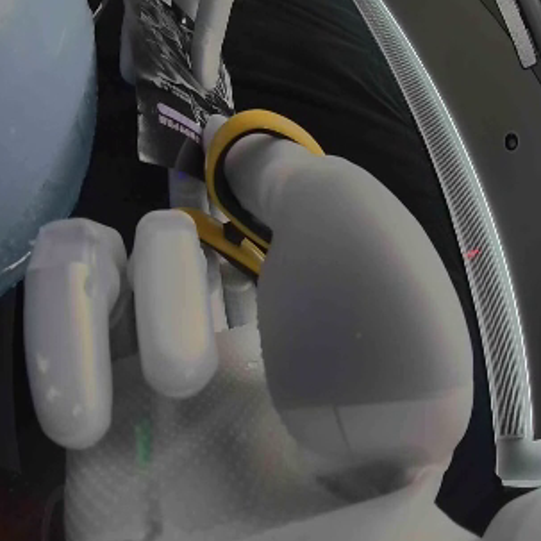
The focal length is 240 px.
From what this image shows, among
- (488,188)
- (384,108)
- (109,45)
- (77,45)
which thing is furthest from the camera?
(384,108)

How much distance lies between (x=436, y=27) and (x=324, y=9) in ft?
2.73

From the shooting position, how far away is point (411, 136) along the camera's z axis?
126.0cm

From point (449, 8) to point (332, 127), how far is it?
1.16 metres

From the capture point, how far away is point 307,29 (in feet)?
3.69

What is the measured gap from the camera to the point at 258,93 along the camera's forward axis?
841 millimetres

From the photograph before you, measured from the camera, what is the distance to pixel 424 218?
1093 mm

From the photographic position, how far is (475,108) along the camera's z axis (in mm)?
922

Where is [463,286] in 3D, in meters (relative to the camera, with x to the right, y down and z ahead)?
(1.054, 0.121, 1.090)

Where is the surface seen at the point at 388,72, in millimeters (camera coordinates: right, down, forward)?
(895, -1140, 1392)

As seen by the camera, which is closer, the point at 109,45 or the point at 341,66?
the point at 109,45

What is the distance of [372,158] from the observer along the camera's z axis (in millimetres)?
1038

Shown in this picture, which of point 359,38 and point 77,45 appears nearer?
point 77,45

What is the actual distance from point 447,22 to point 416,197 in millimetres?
997

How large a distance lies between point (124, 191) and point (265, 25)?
40.02 inches

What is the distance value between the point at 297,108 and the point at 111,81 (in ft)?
2.42

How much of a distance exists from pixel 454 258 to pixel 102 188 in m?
1.60

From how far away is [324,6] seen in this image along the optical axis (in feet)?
4.32

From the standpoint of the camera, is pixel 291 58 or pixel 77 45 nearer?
pixel 77 45

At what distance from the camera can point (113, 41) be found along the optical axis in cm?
61.6

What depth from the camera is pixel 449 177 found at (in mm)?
1163

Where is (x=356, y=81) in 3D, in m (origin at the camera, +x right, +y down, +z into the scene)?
(0.517, -0.875, 1.173)

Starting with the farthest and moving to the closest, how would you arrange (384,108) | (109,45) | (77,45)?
1. (384,108)
2. (109,45)
3. (77,45)
